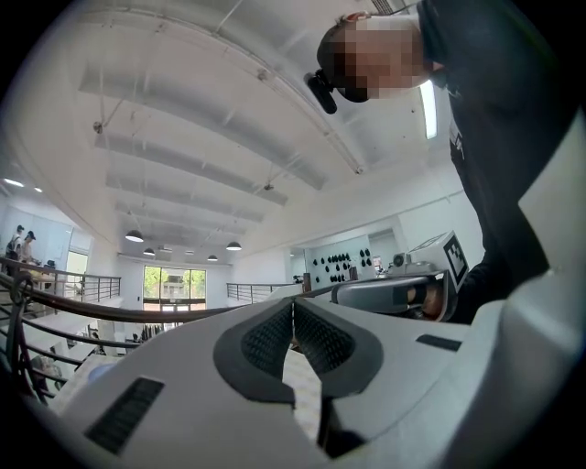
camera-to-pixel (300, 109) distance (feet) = 6
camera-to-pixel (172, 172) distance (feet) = 9
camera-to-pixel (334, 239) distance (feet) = 17
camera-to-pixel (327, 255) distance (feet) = 18
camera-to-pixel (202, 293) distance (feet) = 20
